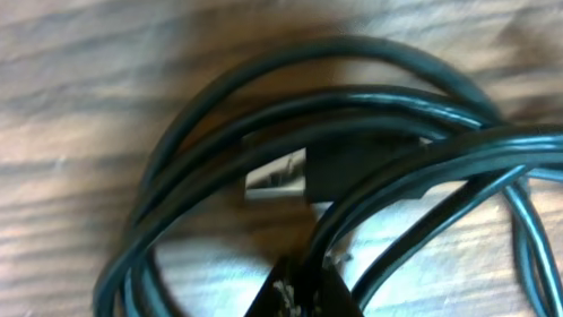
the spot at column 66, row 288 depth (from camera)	10.1 centimetres.
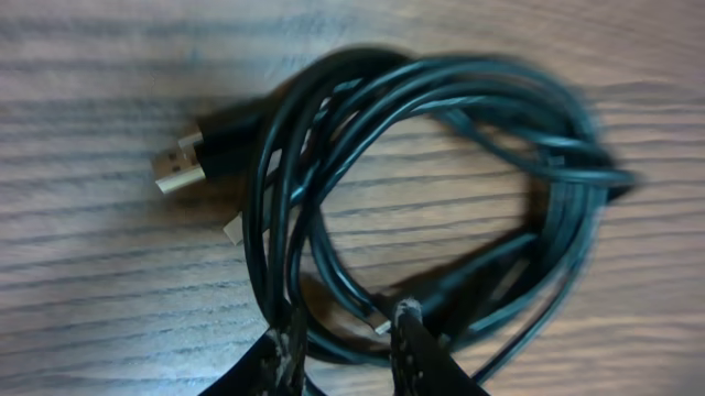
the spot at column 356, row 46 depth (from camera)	12.3 centimetres.
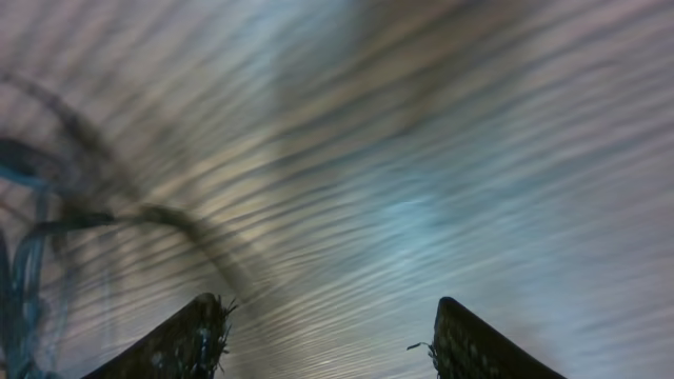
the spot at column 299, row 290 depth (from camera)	17.7 centimetres.
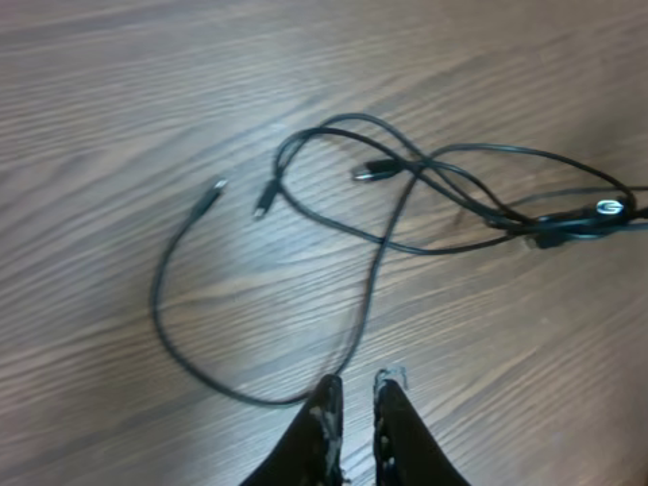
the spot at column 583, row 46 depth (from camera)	41.7 centimetres.
